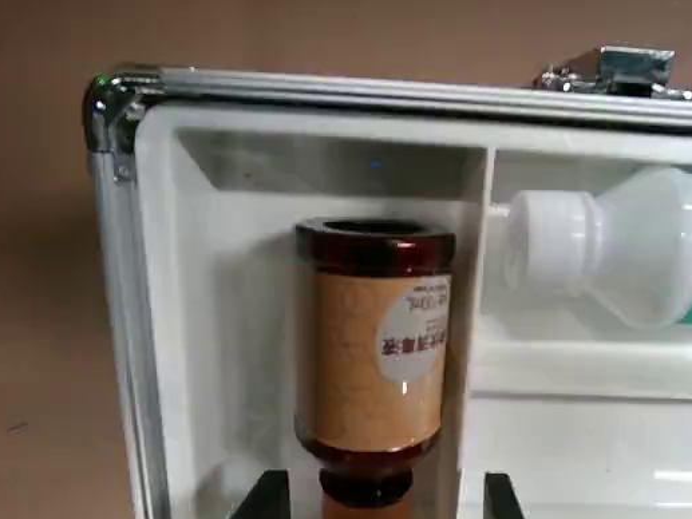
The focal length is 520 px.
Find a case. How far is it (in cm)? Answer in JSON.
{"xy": [685, 442], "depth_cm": 19.7}
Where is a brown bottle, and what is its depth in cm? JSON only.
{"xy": [374, 277], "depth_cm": 12.8}
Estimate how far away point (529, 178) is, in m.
0.149
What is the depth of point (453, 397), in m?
0.158
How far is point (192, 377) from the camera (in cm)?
14.8
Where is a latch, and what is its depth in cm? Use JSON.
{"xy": [608, 70], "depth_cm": 11.9}
